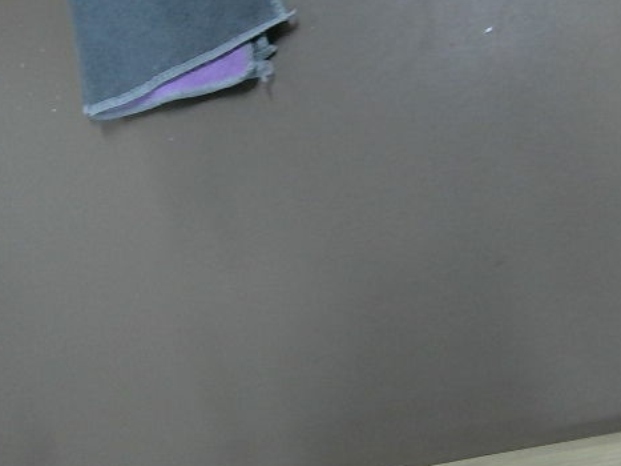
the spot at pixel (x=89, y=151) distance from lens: 15.3 inches
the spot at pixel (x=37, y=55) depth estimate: 16.0 inches
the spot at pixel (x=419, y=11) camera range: 13.2 inches
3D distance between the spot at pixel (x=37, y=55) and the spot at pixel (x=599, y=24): 13.4 inches
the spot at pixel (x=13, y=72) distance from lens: 16.1 inches
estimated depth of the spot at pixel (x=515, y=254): 12.3 inches
